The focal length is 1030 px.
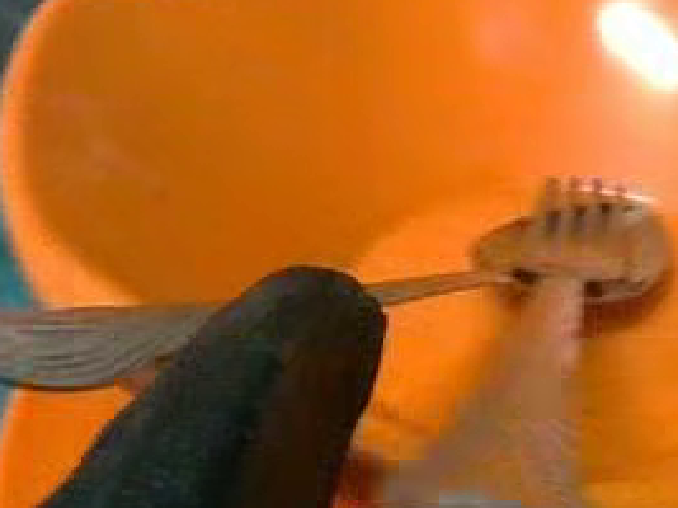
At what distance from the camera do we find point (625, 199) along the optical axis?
0.235m

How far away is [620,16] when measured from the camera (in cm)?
25.0

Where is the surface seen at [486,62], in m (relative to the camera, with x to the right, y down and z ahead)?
(0.037, -0.049, 0.254)

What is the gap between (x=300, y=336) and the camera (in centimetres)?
9.0

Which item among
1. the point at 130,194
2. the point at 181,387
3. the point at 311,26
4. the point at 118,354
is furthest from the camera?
the point at 311,26

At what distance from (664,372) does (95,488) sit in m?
0.150

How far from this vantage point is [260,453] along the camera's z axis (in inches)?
2.99

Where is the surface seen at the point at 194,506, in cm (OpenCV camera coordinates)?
(-0.9, 1.6, 6.9)

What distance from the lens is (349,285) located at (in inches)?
4.05

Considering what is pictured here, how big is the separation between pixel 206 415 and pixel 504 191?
180 millimetres

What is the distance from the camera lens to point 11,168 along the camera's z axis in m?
0.172

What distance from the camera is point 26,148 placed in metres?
0.178

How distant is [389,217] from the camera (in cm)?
24.1

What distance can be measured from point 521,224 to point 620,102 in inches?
1.79

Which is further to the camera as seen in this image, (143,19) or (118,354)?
(143,19)

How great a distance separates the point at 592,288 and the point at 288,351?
138 millimetres

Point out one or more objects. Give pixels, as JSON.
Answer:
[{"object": "fork", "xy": [537, 367]}]

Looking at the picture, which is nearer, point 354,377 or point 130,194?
point 354,377
